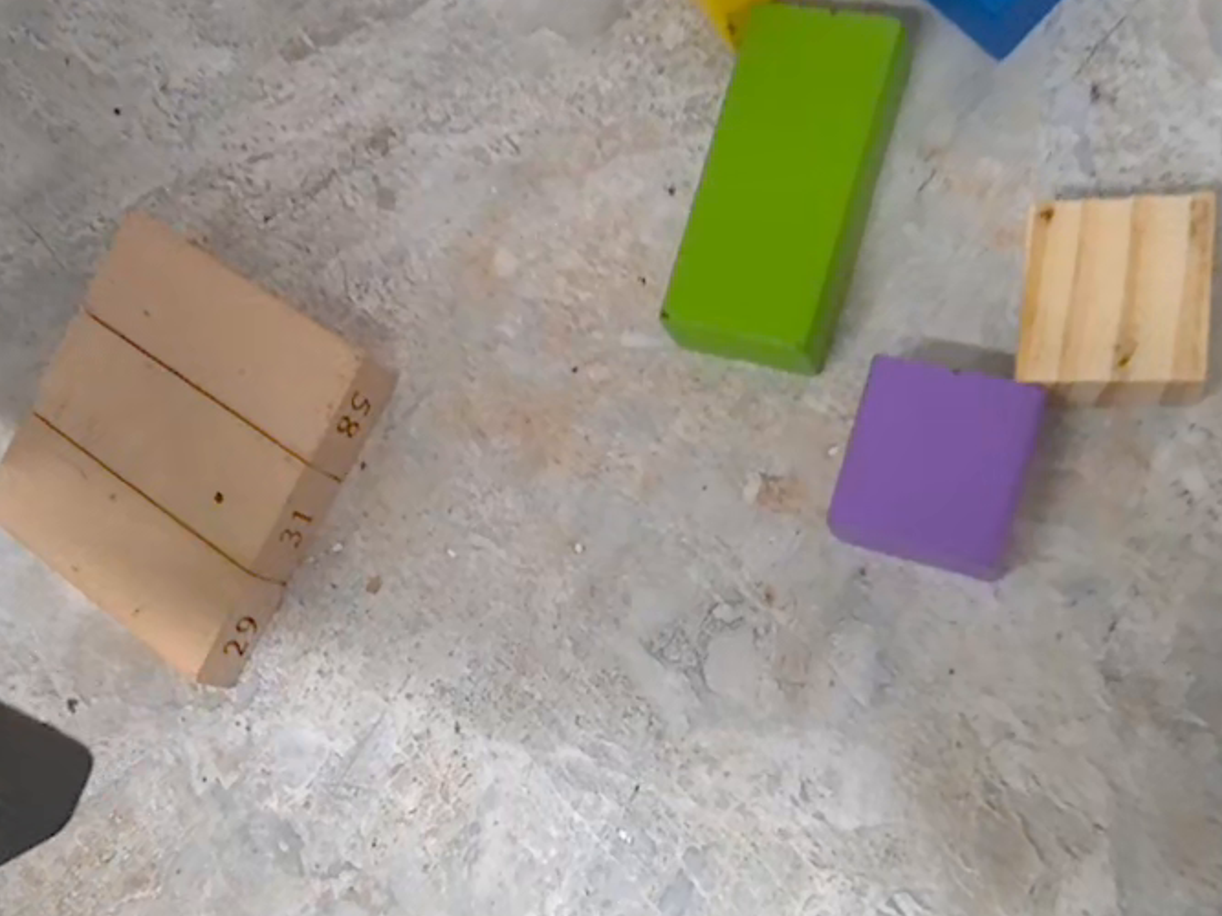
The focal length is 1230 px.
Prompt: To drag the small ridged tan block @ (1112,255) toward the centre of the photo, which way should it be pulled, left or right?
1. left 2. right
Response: 1

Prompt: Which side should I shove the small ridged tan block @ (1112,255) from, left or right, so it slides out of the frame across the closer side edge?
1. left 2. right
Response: 1

